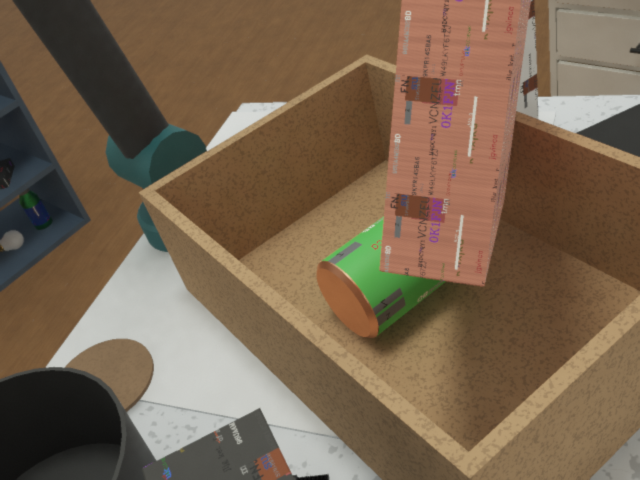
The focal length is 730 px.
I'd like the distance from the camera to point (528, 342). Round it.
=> 56 centimetres
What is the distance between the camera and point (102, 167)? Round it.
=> 211 centimetres
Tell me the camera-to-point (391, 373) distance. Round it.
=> 56 centimetres
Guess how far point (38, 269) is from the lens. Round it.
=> 181 centimetres
